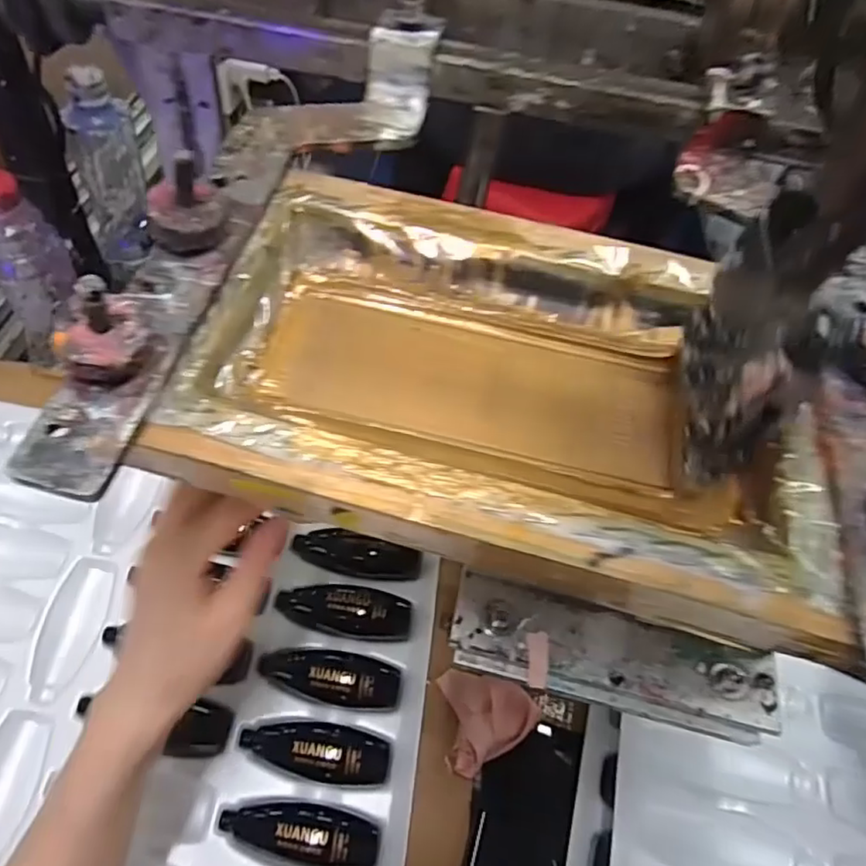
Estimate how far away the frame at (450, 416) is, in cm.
24.1
